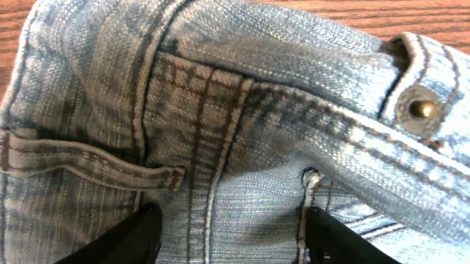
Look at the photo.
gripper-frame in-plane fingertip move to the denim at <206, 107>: Left: 1 cm / up: 4 cm
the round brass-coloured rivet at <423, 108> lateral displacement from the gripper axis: Right: 6 cm
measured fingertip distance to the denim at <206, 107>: 5 cm
